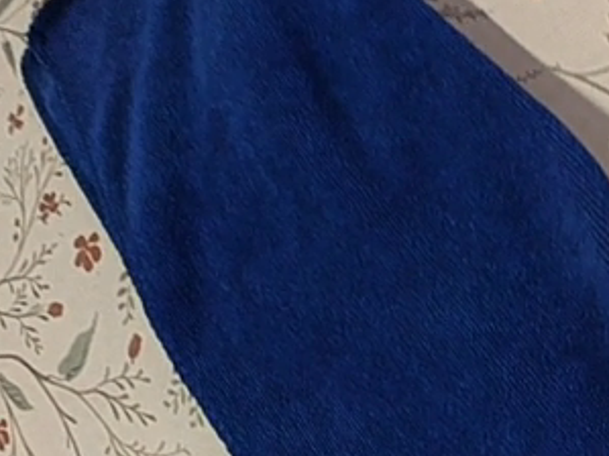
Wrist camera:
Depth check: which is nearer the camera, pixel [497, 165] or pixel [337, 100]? Pixel [497, 165] is the nearer one.
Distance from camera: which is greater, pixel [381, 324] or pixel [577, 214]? Pixel [381, 324] is the more distant one.
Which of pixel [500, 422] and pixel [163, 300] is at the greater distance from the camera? I think pixel [163, 300].
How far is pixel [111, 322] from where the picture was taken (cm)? 26.3 cm.
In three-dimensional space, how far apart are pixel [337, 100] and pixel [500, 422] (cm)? Around 11.2 cm.
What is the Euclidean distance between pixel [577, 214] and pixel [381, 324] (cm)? They're about 6.5 cm apart.
